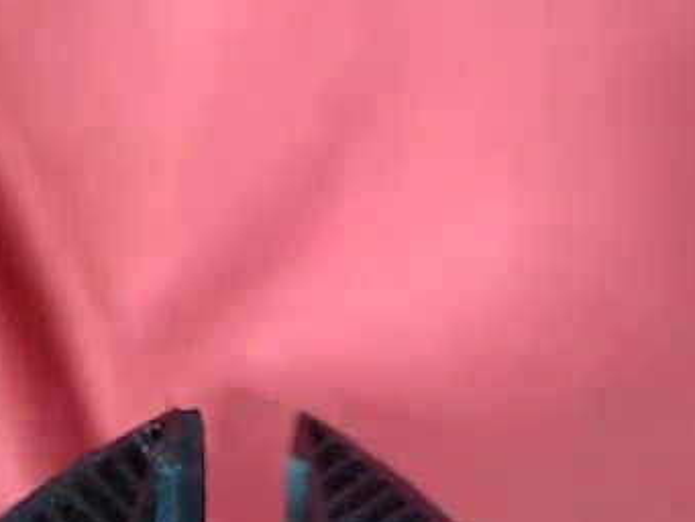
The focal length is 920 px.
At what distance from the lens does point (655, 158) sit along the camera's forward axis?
0.423ft

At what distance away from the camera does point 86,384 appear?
137 mm

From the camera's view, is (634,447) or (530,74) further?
(634,447)

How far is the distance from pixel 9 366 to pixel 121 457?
0.097ft

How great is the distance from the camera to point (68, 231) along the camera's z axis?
0.128 m

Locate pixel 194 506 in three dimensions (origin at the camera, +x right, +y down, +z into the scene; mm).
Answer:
(-20, 32, 118)

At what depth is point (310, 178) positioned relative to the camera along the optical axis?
0.419ft

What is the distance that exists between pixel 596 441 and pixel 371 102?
6.3cm

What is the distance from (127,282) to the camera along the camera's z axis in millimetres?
132

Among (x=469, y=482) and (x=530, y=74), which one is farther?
(x=469, y=482)

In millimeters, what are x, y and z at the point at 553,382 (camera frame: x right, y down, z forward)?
(31, 18, 140)

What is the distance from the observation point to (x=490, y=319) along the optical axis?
0.448ft

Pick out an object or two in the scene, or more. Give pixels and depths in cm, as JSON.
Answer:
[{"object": "red shirt", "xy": [451, 147], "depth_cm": 12.7}]

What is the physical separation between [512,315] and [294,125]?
4.3 cm

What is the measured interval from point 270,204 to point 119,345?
3.2 cm

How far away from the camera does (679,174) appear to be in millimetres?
130

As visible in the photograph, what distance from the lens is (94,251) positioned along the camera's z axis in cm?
12.9

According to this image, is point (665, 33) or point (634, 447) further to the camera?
point (634, 447)
